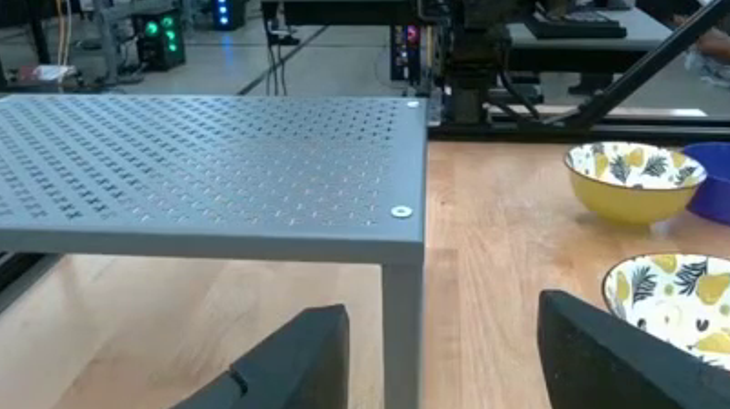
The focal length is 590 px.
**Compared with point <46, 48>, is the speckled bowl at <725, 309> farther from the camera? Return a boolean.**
False

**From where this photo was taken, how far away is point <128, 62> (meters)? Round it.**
4.03

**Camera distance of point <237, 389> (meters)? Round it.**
0.07

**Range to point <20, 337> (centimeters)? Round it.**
42

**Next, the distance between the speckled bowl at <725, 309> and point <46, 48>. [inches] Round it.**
172

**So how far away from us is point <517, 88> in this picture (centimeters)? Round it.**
85

